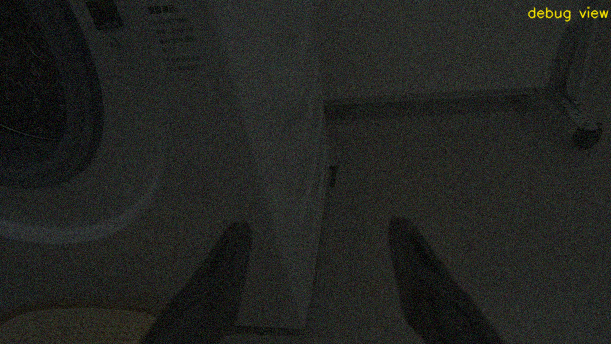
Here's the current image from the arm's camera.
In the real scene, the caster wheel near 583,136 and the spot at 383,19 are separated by 0.53 meters, point to point.
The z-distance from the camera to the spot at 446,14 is 0.81 meters.
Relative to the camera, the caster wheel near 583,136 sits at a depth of 0.77 meters.
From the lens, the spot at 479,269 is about 0.57 meters away.
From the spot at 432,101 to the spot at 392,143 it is 0.25 meters.
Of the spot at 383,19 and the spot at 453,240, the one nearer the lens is the spot at 453,240.
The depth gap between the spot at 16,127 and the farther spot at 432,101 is 0.56 meters.
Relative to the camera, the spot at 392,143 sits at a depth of 0.90 meters.
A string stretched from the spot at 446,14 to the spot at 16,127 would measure 0.84 meters.
